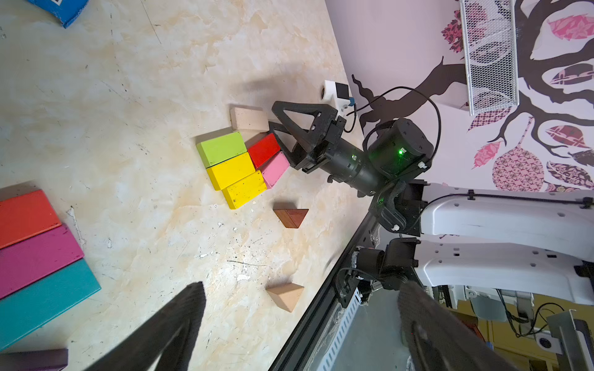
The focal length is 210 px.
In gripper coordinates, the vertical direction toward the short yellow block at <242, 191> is down.
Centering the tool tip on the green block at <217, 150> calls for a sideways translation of 10.4 centimetres to the left.
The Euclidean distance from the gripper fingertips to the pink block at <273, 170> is 24.7 centimetres.
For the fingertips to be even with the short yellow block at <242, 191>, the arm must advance 18.4 centimetres.
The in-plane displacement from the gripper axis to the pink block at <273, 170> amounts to 4.1 centimetres to the left and 5.2 centimetres down.
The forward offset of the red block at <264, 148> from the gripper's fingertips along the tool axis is 24.6 centimetres.
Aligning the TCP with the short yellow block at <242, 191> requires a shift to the left.
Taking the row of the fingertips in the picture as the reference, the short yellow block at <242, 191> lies above it.
